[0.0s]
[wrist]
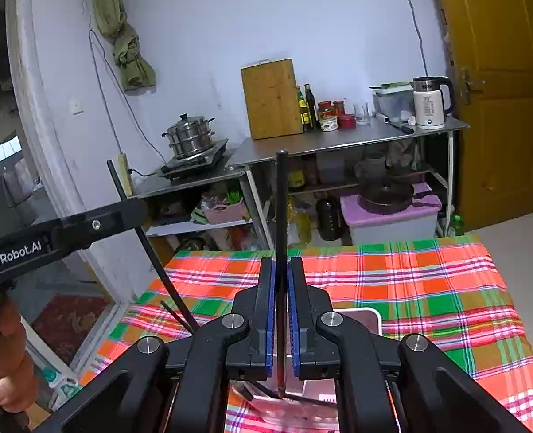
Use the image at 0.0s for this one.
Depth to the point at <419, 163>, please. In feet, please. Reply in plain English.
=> Roughly 4.7 ft from the viewpoint.
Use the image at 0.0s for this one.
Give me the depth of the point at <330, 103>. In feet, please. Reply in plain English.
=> Around 4.7 ft.
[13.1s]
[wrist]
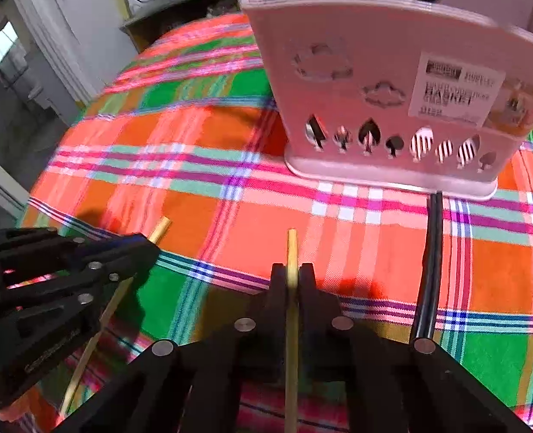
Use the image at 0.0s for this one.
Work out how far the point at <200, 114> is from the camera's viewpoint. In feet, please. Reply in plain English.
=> About 5.3 ft.
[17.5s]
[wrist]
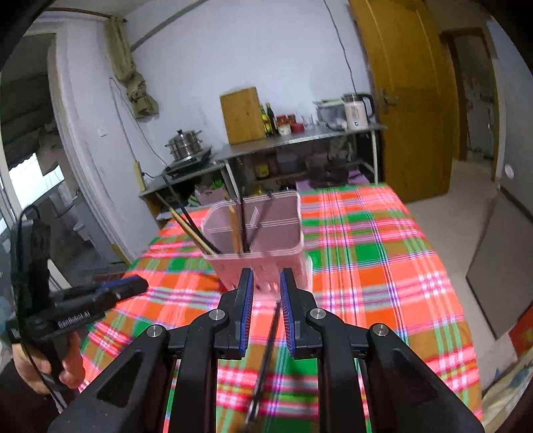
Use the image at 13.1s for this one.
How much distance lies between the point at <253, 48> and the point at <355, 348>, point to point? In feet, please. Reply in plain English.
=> 0.9 ft
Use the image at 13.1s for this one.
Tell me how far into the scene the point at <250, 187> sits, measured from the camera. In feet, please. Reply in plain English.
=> 0.5 ft from the camera.
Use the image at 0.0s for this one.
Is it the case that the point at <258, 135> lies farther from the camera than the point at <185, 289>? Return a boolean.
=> True
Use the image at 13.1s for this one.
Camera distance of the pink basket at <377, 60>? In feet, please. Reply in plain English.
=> Approximately 0.3 ft.
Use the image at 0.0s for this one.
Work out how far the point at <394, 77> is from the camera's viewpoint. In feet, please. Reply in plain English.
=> Its depth is about 4.4 ft.
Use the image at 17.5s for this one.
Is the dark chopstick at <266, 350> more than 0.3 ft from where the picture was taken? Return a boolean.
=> True
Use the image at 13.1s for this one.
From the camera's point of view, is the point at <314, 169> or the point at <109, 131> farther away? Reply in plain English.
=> The point at <109, 131>, by depth.
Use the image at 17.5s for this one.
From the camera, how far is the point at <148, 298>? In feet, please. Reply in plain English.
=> The point at <148, 298> sits about 1.3 ft away.
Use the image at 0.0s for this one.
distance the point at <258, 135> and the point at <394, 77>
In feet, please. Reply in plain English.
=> My estimate is 3.0 ft.
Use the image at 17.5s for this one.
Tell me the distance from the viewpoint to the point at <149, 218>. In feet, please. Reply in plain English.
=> It's about 4.9 ft away.
